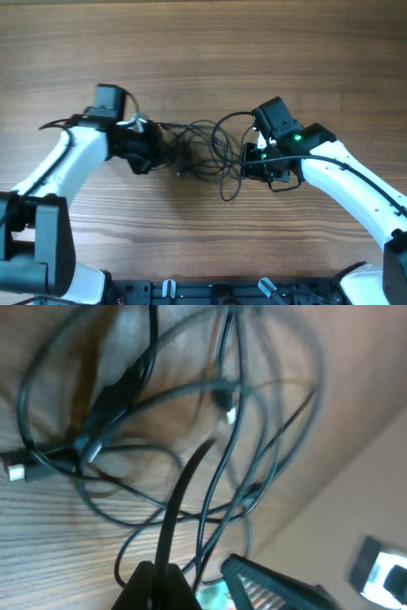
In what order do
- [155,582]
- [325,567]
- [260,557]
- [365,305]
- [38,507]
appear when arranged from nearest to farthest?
[155,582], [38,507], [365,305], [325,567], [260,557]

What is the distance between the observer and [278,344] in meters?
0.218

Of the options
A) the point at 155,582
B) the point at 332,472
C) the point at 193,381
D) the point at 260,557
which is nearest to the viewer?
the point at 155,582

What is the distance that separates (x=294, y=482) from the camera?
1.891 feet

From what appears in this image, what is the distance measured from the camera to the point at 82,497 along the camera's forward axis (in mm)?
179

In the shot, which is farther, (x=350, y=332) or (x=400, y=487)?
(x=400, y=487)

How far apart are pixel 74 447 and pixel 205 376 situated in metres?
0.085

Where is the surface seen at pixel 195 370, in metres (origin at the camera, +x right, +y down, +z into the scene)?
(-0.005, -0.048, 0.175)

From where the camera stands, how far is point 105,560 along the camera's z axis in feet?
0.851

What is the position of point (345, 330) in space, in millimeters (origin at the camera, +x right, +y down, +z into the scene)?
(116, -105, 280)

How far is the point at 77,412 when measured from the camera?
13.5 cm

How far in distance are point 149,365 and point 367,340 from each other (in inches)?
10.62

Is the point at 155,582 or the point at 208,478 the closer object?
the point at 155,582

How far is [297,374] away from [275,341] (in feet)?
0.212

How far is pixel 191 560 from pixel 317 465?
30.0cm

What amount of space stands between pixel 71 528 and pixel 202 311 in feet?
0.482

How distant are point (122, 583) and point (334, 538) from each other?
2.257 feet

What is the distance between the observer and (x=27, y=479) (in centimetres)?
13.9

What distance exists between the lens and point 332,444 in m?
0.567

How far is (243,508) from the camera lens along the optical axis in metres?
0.453

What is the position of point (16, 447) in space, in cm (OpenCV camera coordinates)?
(-7.9, -0.4, 12.4)

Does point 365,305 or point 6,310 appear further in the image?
point 365,305

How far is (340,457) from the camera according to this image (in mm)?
721
